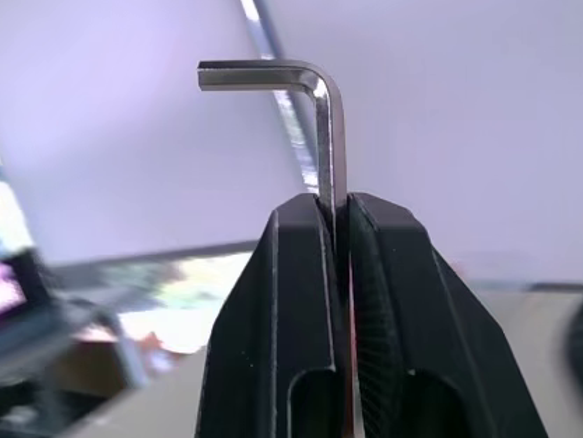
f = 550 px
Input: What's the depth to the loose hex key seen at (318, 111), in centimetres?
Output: 9.7 cm
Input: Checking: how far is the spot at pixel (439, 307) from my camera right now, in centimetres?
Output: 6.8 cm
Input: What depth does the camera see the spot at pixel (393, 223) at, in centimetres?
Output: 8.0 cm
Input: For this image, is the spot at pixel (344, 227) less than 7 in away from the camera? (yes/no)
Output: yes
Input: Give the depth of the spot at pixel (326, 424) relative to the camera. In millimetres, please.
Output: 63 mm
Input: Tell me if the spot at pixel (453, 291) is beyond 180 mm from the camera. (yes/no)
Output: no
